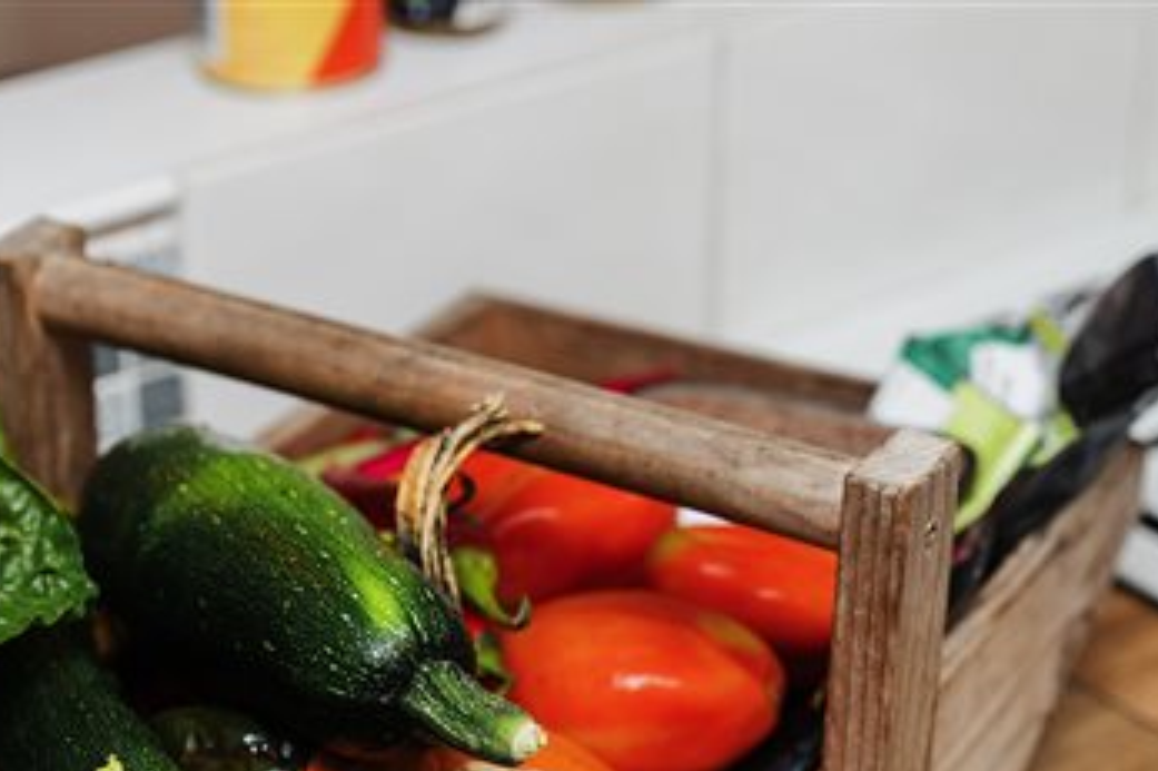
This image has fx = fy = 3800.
What's the z-distance of the twine wrapped on handle at (435, 488) from the camera?
[a] 1151 mm [b] 340 mm [c] 626 mm [d] 2118 mm
a
How far does the camera sit from the red tomato at (645, 685)?
[a] 2657 mm [b] 1210 mm
b
Is the green zucchini at (285, 595) more in the foreground than the surface at (645, 545)?
[a] No [b] Yes
b
Report the depth value at the wooden slat at (452, 395).
[a] 2028 mm [b] 3460 mm [c] 1188 mm
c
Please tell me the depth of the surface at (208, 498) as seen from the camera.
[a] 605 mm [b] 2240 mm [c] 4310 mm [d] 1164 mm
d
Compute the depth of the surface at (682, 725) in camera coordinates.
[a] 2450 mm [b] 1215 mm [c] 602 mm
b
